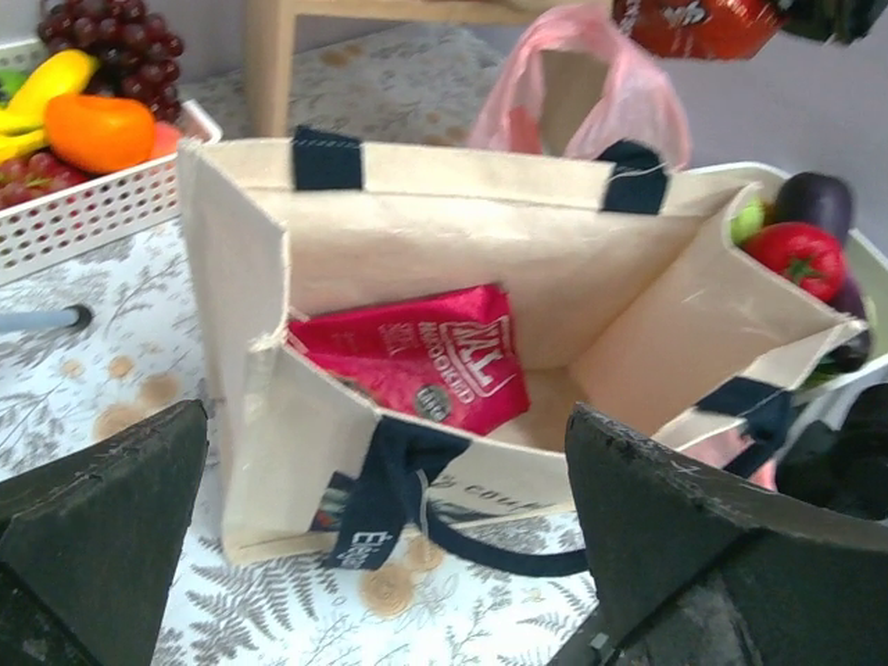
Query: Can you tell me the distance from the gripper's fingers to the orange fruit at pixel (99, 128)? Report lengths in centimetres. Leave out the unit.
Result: 44.6
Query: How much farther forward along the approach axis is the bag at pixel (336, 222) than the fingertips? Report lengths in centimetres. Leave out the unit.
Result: 18.8
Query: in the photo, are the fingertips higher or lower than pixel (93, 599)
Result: higher
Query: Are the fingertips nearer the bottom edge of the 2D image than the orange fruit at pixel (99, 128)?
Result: yes
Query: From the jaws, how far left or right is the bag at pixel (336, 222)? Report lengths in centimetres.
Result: left 2.9
